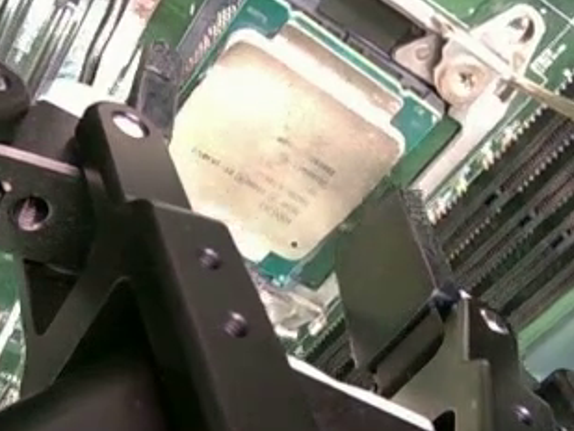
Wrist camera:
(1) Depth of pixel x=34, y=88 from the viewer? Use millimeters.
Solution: 150
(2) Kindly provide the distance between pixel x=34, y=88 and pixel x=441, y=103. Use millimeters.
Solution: 83
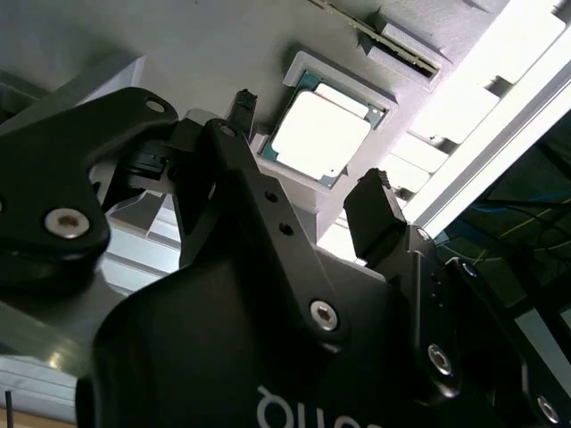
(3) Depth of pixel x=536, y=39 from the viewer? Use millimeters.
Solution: 170
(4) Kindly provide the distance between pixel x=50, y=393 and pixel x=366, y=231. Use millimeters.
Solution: 523
